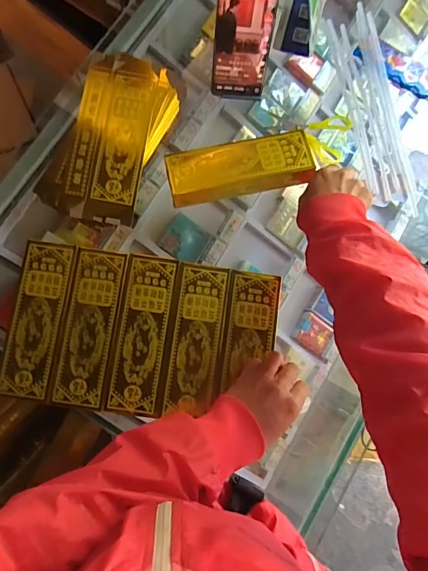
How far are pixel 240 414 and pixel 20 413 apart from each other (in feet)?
2.27

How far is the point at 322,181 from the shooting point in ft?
1.55

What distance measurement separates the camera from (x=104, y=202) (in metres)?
0.52

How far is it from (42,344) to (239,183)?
328 millimetres

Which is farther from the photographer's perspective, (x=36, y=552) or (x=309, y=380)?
(x=309, y=380)

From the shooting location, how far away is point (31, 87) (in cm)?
151.1

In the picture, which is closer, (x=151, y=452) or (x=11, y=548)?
(x=11, y=548)

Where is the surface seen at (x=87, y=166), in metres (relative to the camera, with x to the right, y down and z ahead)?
(-0.170, -0.158, 0.526)

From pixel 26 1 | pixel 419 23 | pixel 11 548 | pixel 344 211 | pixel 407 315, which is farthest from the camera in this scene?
pixel 26 1

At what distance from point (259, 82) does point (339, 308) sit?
0.37 m

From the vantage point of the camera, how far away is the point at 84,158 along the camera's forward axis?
527mm

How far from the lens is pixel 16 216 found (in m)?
0.56

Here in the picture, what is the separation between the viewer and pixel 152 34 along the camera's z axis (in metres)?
0.64

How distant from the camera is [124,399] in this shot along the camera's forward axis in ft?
1.51

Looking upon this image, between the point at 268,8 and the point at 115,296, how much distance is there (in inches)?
15.81

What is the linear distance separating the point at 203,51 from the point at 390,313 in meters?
0.53

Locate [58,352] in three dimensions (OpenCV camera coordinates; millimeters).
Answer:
(-190, 82, 470)

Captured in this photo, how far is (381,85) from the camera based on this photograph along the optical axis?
23.80 inches

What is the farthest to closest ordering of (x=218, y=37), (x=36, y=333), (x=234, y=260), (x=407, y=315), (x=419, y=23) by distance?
(x=419, y=23) → (x=234, y=260) → (x=218, y=37) → (x=36, y=333) → (x=407, y=315)

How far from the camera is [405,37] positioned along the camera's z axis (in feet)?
2.60

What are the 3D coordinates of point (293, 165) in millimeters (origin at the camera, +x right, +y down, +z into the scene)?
(105, -159, 531)

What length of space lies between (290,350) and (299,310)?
75 millimetres

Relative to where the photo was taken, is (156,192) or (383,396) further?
(156,192)
